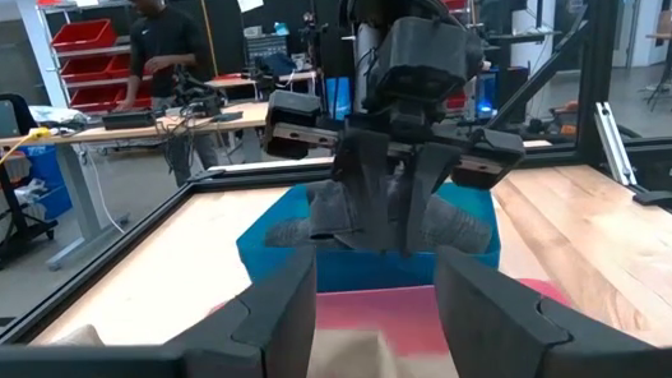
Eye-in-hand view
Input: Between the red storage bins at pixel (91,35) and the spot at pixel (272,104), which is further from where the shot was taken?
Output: the red storage bins at pixel (91,35)
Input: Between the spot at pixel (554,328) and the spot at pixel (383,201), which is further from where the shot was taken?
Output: the spot at pixel (383,201)
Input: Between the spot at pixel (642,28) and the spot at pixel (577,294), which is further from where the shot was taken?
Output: the spot at pixel (642,28)
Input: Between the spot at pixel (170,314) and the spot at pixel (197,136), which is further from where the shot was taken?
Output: the spot at pixel (197,136)
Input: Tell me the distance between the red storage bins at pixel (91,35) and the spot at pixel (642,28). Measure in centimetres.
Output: I get 609.4 centimetres.
